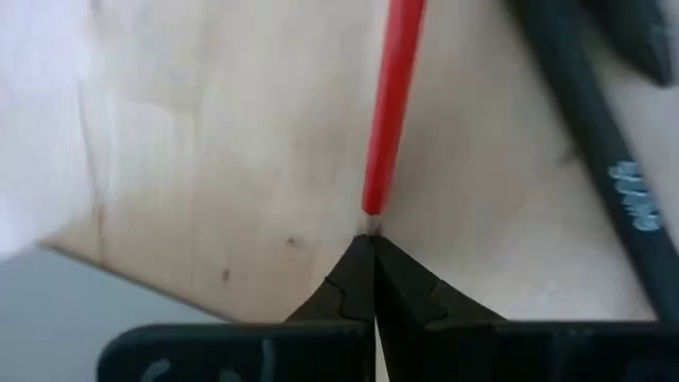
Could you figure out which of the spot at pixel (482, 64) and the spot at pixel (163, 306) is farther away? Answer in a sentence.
The more distant is the spot at pixel (163, 306).
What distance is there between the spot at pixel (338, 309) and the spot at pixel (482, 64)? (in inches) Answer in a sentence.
It comes to 2.5 inches.
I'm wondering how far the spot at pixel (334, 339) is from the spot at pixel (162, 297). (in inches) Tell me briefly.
Just about 5.1 inches.
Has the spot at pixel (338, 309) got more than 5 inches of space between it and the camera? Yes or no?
no
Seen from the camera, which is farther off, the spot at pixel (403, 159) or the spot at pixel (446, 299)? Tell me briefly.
the spot at pixel (403, 159)
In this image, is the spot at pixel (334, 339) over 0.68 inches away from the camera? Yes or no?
yes
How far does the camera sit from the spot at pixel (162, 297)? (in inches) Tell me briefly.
Approximately 5.5 inches.
